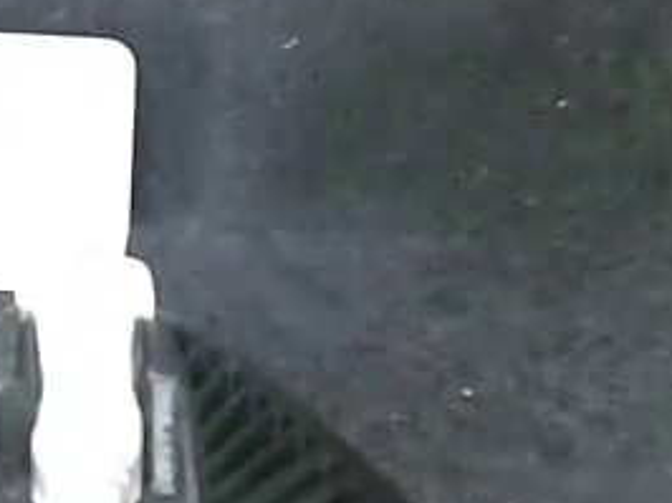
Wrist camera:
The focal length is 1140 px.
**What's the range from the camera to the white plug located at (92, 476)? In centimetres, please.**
Somewhere near 11 cm.

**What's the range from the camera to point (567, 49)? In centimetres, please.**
Somewhere near 15 cm.

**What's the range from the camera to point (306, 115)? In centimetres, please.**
Somewhere near 15 cm.

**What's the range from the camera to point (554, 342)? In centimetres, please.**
Somewhere near 18 cm.

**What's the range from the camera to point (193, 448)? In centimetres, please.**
Somewhere near 11 cm.

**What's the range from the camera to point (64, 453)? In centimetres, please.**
Somewhere near 12 cm.

